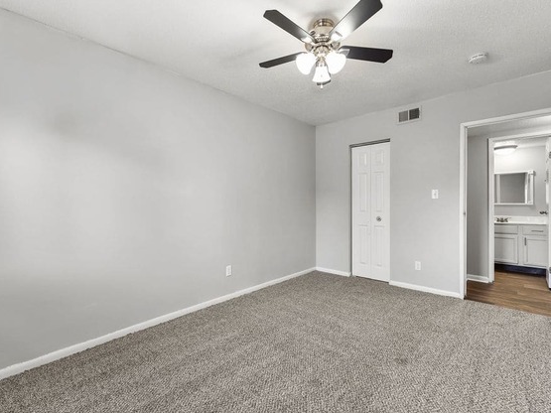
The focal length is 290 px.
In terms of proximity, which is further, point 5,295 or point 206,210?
point 206,210

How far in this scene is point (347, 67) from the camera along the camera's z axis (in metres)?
2.81

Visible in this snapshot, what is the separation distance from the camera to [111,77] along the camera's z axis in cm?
249

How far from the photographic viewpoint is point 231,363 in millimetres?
2094

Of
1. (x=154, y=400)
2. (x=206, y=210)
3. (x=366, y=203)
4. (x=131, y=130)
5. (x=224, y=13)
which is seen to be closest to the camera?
(x=154, y=400)

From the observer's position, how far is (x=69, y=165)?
88.0 inches

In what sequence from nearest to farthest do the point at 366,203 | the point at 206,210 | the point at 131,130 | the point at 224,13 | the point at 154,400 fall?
the point at 154,400
the point at 224,13
the point at 131,130
the point at 206,210
the point at 366,203

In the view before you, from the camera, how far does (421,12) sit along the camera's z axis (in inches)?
79.3

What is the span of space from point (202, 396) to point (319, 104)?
343cm

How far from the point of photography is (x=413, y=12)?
2.01 meters

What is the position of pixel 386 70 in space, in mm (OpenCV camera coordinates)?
(1104, -1347, 2898)

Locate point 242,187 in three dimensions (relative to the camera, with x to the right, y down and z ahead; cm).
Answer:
(-42, -25, 367)

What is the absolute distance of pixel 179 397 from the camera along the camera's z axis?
5.68 feet

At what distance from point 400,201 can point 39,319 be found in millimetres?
4047

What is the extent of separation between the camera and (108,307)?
2475mm

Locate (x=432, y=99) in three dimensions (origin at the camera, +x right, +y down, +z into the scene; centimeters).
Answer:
(198, -135, 370)

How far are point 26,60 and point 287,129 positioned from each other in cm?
303

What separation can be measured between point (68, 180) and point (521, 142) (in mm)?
6769

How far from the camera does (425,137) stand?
3.78 meters

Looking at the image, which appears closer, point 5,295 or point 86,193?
point 5,295

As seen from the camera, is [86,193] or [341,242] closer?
[86,193]

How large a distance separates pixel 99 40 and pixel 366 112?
10.9 feet

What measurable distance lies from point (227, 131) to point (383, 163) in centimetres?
230
